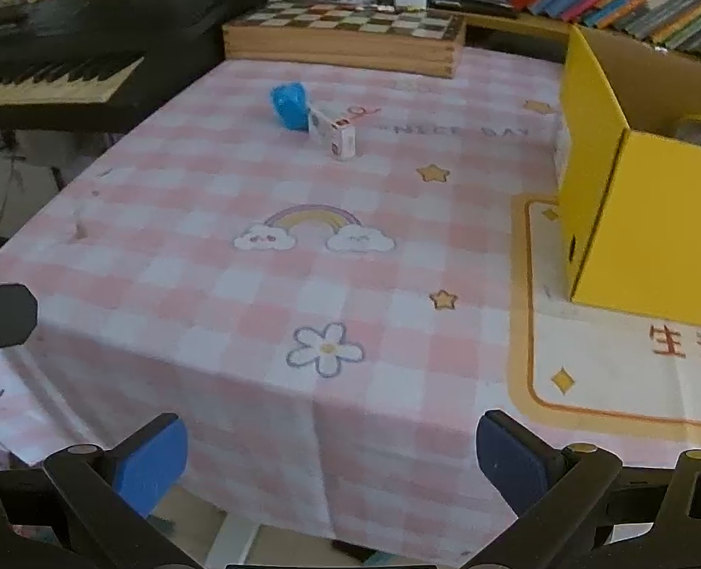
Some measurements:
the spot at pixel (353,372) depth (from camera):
27.2 centimetres
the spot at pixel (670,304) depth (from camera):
28.9 centimetres
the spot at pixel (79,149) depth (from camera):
106.2 centimetres
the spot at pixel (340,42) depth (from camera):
58.1 centimetres
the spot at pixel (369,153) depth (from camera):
44.2 centimetres
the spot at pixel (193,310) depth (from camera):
30.5 centimetres
